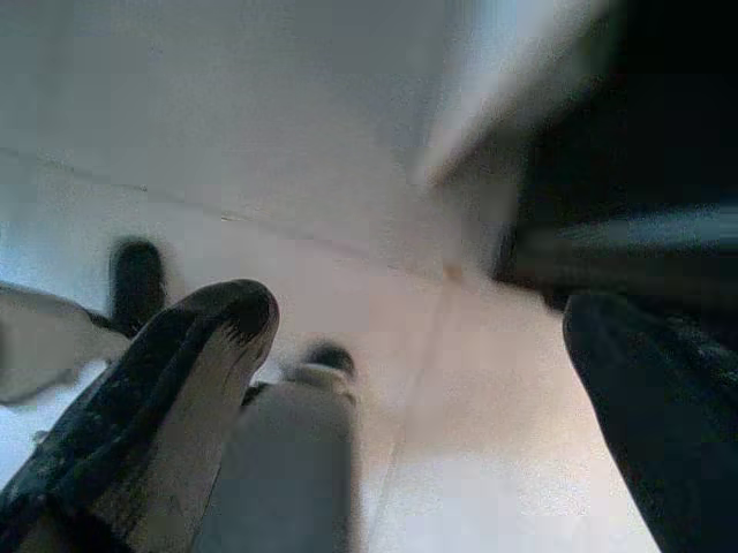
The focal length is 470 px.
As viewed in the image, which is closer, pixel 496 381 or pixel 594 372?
pixel 594 372

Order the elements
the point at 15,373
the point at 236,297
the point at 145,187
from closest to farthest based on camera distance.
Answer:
the point at 236,297 → the point at 15,373 → the point at 145,187

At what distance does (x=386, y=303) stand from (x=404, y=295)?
2.5 cm

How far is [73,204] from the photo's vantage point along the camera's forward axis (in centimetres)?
58.7

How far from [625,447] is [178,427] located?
0.246 ft

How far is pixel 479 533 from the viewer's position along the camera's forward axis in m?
0.64

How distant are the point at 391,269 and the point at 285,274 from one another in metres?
0.14

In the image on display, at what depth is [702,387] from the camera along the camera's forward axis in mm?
64

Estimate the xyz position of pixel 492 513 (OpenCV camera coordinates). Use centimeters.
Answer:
(16.9, 33.0, 63.4)

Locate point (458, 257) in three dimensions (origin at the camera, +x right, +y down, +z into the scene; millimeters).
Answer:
(117, -18, 612)

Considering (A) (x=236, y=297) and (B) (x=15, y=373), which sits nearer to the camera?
(A) (x=236, y=297)

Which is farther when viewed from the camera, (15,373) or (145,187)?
(145,187)

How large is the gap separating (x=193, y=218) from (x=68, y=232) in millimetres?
159

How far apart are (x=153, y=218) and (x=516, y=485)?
1.952ft

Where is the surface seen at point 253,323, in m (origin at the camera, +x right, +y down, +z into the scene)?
(-0.023, 0.010, 0.093)

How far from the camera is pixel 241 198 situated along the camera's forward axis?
59.6 centimetres

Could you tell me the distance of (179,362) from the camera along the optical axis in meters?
0.07

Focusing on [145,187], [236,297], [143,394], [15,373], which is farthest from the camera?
[145,187]

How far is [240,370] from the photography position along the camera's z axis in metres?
0.09

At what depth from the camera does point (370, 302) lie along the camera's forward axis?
61.6cm

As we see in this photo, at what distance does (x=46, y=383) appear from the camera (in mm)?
380

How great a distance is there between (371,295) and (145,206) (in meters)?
0.31

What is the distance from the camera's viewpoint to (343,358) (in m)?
0.61
